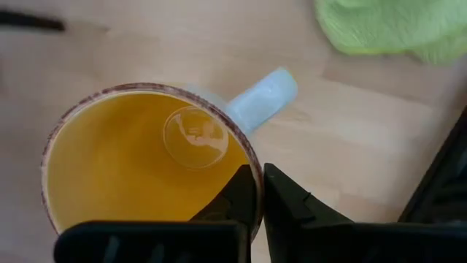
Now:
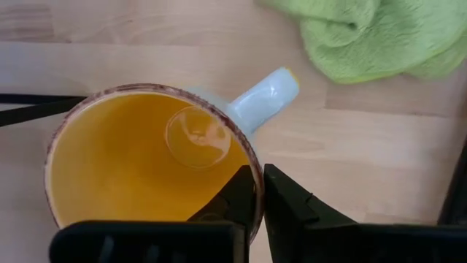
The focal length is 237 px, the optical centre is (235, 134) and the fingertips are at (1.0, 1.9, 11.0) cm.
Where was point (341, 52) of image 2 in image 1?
[351, 17]
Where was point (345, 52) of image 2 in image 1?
[356, 17]
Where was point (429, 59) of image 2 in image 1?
[440, 40]
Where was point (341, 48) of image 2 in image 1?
[352, 12]
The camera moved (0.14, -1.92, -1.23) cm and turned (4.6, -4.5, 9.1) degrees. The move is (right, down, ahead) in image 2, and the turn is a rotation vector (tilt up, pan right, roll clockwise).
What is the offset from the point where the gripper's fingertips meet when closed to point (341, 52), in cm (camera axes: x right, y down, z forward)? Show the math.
In image 1: (351, 17)
Lens distortion: small
Corrected for the turn = (351, 17) rotated by (-4.6, 4.5, -9.1) degrees = (351, 18)
Shift in y = 18 - 52 = -34 px
Pixels from centre = 18 - 134 = -116 px
Depth = (focal length × move down - pixels from centre × move ahead) / shift = (237 × (-1.92) - (-116) × (-1.23)) / (-34) = (-455.04 - 142.68) / (-34) = -597.72 / (-34) = 17.6 cm
Right of the camera = (x - centre x) × depth / focal length = (341 - 235) × 17.6 / 237 = 7.9 cm
Down from the camera = (y - centre y) × depth / focal length = (52 - 134) × 17.6 / 237 = -6.1 cm
Offset = (right, down, depth) - fingertips = (7.9, -6.1, 17.6) - (1.0, 1.9, 11.0) = (6.9, -8.0, 6.6) cm
Would closing now pinch that exact spot? no
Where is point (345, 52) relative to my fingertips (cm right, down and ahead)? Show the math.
In image 1: (356, 17)
Lens distortion: small
Corrected for the turn = (356, 17) rotated by (-4.6, 4.5, -9.1) degrees = (356, 17)
Shift in y = 17 - 52 = -35 px
Pixels from centre = 17 - 134 = -117 px
Depth = (focal length × move down - pixels from centre × move ahead) / shift = (237 × (-1.92) - (-117) × (-1.23)) / (-35) = (-455.04 - 143.91) / (-35) = -598.95 / (-35) = 17.1 cm
Right of the camera = (x - centre x) × depth / focal length = (345 - 235) × 17.1 / 237 = 7.9 cm
Down from the camera = (y - centre y) × depth / focal length = (52 - 134) × 17.1 / 237 = -5.9 cm
Offset = (right, down, depth) - fingertips = (7.9, -5.9, 17.1) - (1.0, 1.9, 11.0) = (6.9, -7.8, 6.1) cm
Would closing now pinch that exact spot? no
